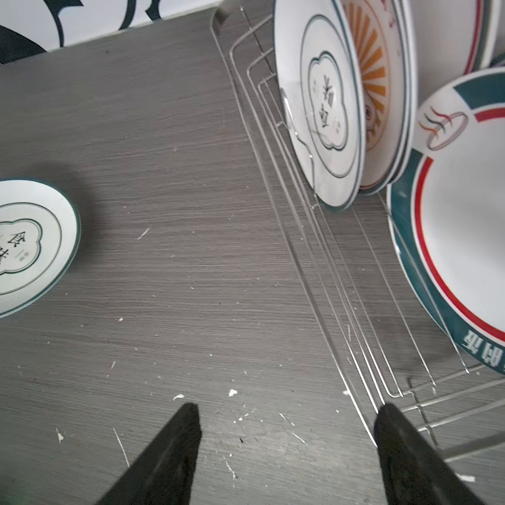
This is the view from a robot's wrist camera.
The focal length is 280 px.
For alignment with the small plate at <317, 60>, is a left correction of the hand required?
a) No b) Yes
a

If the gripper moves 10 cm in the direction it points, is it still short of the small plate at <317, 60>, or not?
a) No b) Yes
b

